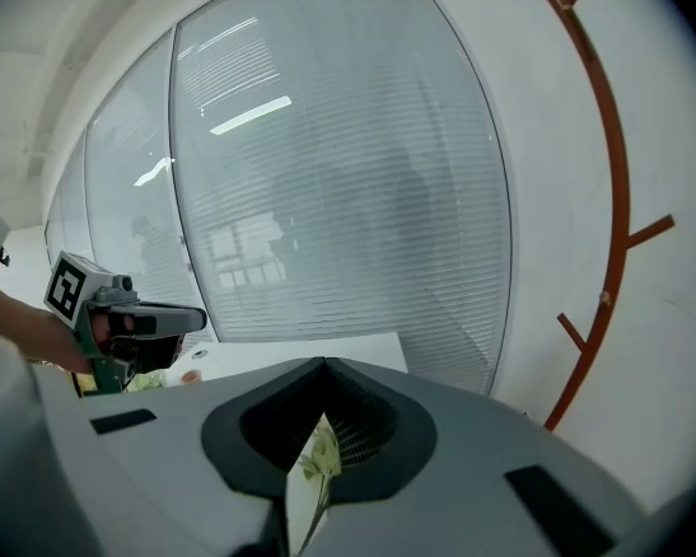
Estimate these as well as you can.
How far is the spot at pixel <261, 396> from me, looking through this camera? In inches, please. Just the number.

2.5

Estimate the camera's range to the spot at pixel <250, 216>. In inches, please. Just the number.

21.0

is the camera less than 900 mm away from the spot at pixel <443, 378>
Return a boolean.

True

